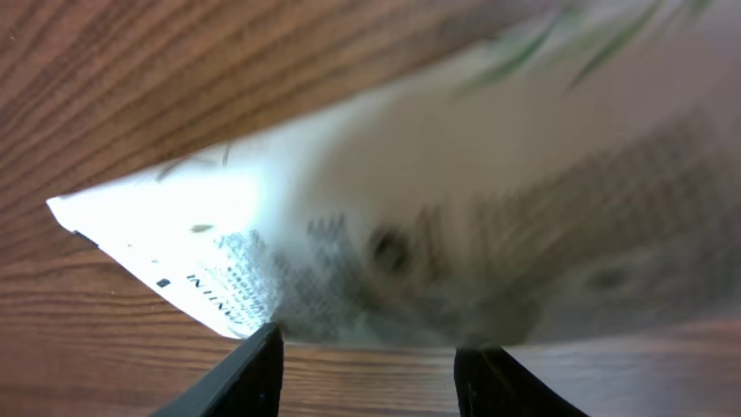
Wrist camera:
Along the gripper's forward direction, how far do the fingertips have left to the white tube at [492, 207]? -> About 1.8cm.
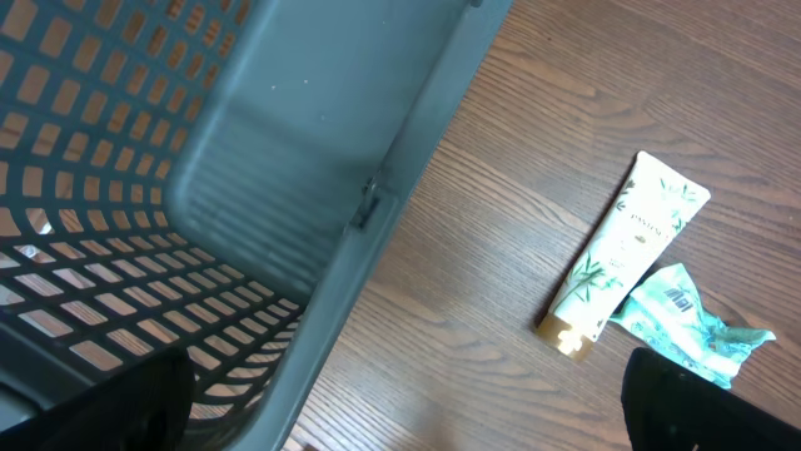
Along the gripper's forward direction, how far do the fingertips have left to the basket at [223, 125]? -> About 39.6cm.
